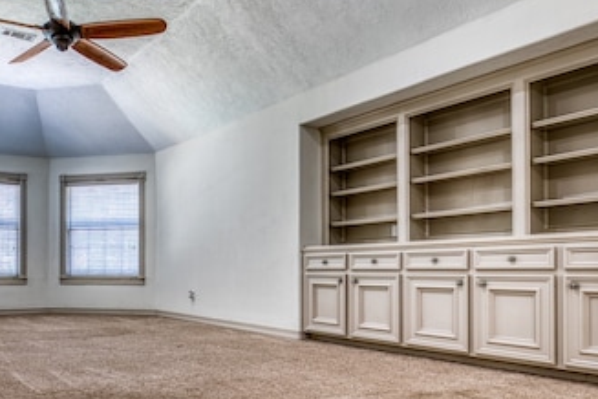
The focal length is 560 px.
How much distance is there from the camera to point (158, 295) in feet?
24.7

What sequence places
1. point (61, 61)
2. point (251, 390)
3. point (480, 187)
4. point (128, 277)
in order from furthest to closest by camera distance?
1. point (128, 277)
2. point (61, 61)
3. point (480, 187)
4. point (251, 390)

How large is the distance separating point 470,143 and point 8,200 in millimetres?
6267

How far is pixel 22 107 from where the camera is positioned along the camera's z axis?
7089 millimetres

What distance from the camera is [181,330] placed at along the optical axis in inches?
230

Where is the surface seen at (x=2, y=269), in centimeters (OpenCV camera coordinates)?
(-425, 99, 747)

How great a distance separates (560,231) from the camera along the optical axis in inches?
161

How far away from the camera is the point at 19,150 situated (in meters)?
7.68

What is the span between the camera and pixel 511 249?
389cm

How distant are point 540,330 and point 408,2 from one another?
2353 millimetres

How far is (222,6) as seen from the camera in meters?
4.94

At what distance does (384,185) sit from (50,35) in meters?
2.90

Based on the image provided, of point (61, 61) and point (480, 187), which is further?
point (61, 61)

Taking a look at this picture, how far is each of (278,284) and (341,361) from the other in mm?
1676

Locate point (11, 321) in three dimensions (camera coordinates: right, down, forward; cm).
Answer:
(-358, 150, 645)

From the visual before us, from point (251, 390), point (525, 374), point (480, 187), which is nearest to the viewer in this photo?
point (251, 390)

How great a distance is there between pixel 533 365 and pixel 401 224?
148 cm

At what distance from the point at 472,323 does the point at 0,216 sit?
6.53m

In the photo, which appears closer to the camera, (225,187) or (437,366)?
(437,366)

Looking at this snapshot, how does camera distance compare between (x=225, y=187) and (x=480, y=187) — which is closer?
(x=480, y=187)

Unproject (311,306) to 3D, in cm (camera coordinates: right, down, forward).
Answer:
(10, 100, 523)

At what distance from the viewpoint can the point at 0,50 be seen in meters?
5.66

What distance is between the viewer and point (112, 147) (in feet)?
25.5
